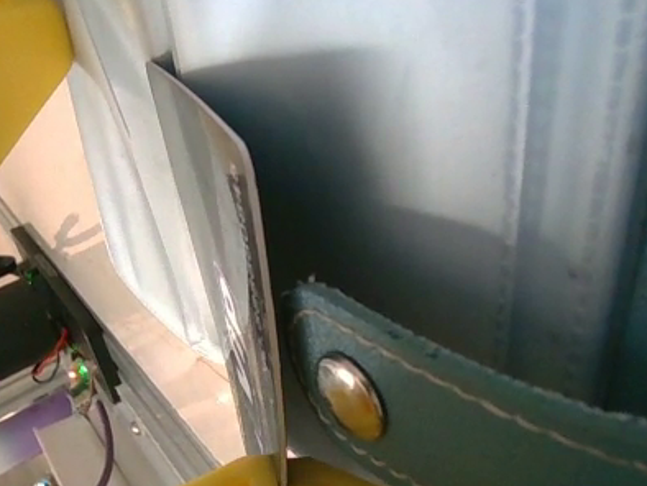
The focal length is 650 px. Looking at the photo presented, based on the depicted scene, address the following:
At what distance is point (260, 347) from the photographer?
0.274ft

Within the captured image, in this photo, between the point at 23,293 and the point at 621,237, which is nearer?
the point at 621,237

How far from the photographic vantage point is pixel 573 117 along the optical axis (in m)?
0.053

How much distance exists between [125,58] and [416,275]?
0.224 feet

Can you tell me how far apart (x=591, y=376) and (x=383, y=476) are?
0.97 inches

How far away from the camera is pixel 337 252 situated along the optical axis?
0.085 metres

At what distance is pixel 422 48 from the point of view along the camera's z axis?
6.1 centimetres

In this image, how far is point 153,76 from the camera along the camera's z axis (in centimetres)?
10.1

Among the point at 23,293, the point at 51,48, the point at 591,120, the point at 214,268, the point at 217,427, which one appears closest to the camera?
the point at 591,120

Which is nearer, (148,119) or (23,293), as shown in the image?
(148,119)

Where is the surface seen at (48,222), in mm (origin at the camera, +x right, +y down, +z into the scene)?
(-159, -12, 363)

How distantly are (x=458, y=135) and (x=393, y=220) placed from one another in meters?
0.015

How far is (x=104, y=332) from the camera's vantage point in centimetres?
38.6

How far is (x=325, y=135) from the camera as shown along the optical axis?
2.98 inches

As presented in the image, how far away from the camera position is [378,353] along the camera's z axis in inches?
2.45

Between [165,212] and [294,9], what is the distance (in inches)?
2.46

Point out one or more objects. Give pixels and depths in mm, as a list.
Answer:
- credit card (224,217): 87 mm
- snap strap (544,439): 52 mm

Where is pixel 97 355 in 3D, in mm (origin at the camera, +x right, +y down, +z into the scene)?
(-141, 70, 393)
